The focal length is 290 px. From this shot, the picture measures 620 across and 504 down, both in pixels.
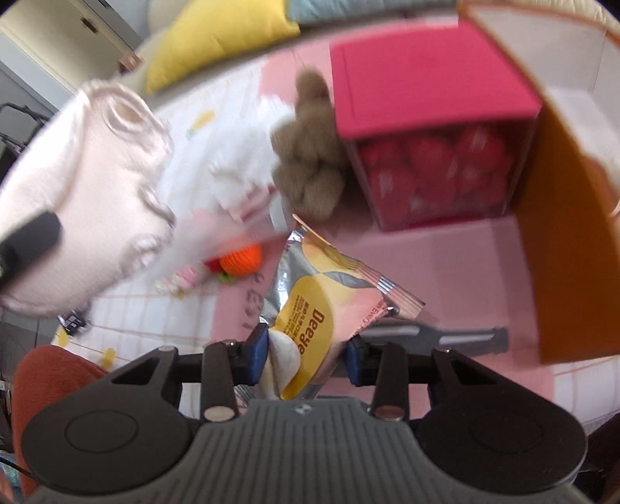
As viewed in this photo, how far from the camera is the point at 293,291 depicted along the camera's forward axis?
0.134m

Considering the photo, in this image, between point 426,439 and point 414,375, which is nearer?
point 426,439

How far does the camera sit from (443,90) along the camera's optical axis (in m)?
0.123

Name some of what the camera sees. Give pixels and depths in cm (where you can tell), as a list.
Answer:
- pink-lidded box (434, 97): 12.4 cm
- yellow snack packet (322, 306): 12.3 cm
- orange box (574, 252)
- brown plush toy (310, 155): 17.3 cm

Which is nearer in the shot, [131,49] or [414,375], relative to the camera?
[414,375]

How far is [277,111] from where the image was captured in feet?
0.970

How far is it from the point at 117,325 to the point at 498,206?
445 millimetres

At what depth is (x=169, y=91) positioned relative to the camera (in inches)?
22.69

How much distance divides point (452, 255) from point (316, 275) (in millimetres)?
132

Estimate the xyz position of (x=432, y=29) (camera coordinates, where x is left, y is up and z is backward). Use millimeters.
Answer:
(-91, 167, -144)

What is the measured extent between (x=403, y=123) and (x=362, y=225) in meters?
0.123

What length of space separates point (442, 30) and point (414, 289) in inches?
7.77

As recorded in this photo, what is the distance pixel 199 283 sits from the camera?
0.954ft

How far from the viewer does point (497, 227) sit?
0.640 ft

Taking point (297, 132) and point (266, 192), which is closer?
point (297, 132)

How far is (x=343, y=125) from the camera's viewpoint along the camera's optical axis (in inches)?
5.42

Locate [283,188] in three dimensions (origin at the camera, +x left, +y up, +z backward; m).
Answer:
(0.014, 0.049, -0.191)

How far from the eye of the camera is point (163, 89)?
0.597m
